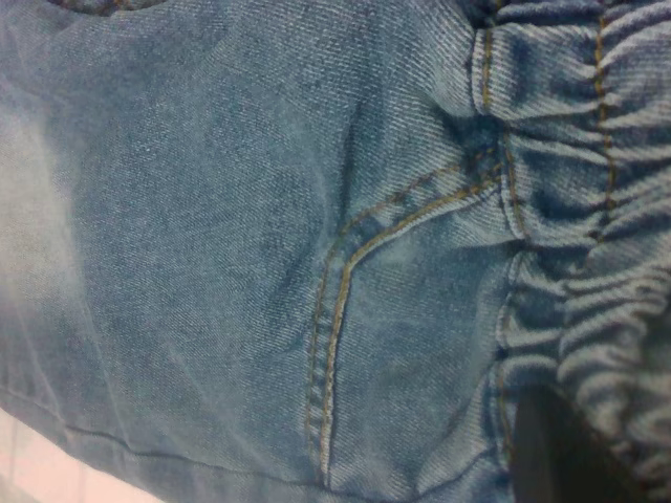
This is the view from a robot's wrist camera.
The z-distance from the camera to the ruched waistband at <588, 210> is 0.159 meters.
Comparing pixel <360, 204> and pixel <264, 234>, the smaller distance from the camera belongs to pixel <360, 204>.
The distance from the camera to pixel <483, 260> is 0.183 meters.
